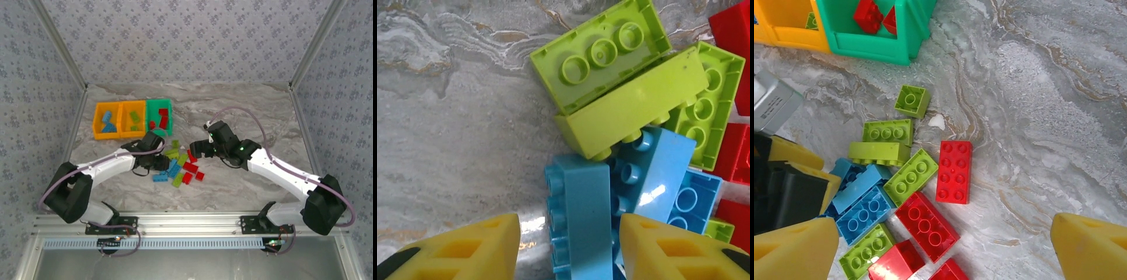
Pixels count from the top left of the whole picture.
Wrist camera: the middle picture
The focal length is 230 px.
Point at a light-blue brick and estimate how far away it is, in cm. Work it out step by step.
Pixel: (578, 204)
Edges: (549, 218), (611, 216)
Apparent span = √((611 − 549)² + (218 − 216)²) = 62 px
Actual span ≈ 2.6 cm
Distance = focal length × actual span ÷ apparent span = 230 × 2.6 ÷ 62 = 9.6 cm
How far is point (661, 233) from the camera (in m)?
0.072
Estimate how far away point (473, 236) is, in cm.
7.1
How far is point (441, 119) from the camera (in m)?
0.106
